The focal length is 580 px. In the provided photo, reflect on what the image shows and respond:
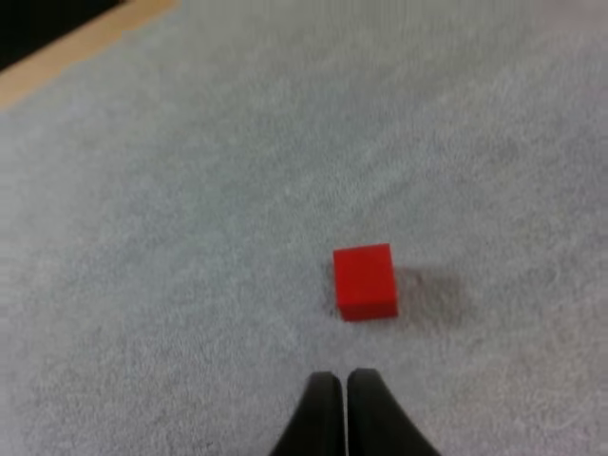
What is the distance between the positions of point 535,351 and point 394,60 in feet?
0.858

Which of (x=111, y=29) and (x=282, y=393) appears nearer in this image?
(x=282, y=393)

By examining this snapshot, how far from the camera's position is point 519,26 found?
48.0 centimetres

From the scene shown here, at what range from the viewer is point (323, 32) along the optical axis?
0.517 metres

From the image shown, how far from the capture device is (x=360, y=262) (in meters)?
0.384

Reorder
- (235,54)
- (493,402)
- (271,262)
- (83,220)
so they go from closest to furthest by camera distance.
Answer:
(493,402) < (271,262) < (83,220) < (235,54)

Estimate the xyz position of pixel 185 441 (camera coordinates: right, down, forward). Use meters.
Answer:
(-0.089, 0.139, 0.399)

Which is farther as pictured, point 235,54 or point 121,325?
point 235,54

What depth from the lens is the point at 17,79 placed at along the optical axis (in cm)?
56.6

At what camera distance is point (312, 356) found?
0.406m

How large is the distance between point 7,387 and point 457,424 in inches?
13.00

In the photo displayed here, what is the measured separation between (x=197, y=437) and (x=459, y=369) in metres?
0.183

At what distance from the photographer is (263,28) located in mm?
533

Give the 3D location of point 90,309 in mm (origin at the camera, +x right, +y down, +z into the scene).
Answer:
(-175, 55, 454)

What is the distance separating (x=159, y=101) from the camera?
0.523 m

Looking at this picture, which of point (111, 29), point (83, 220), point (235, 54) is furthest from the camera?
point (111, 29)

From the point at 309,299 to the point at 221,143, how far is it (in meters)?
0.162

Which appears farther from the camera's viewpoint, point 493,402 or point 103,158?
point 103,158

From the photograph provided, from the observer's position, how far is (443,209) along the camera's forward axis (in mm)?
431

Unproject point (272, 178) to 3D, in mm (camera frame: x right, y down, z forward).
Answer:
(-36, -49, 470)

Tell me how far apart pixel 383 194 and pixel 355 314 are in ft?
0.337

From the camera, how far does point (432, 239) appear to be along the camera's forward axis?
1.388ft

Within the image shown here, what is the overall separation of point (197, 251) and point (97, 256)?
0.278ft
